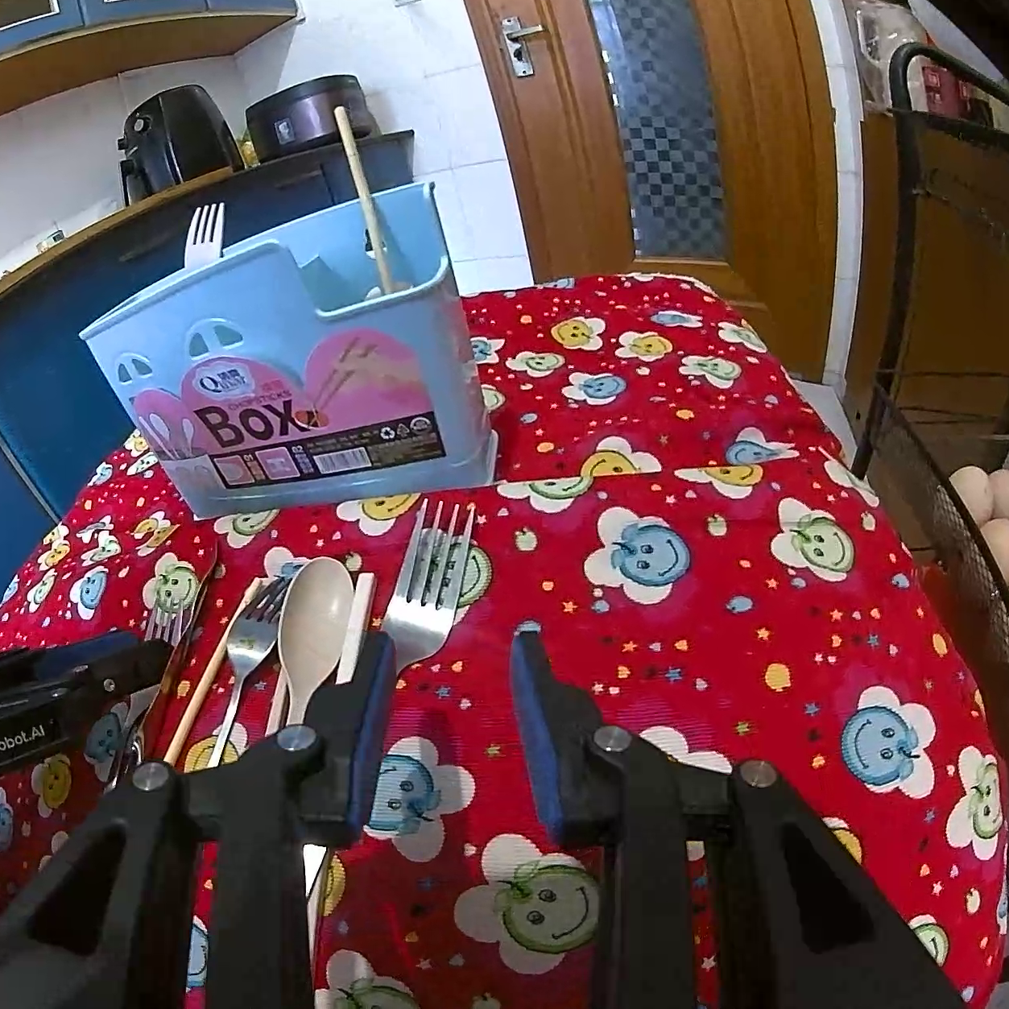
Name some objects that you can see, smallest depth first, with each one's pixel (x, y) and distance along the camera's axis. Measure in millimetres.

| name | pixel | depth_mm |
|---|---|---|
| light blue plastic box | [272, 296] | 168 |
| silver metal fork | [252, 638] | 181 |
| silver metal fork | [418, 618] | 182 |
| beige plastic spoon | [317, 605] | 191 |
| silver metal fork | [204, 238] | 210 |

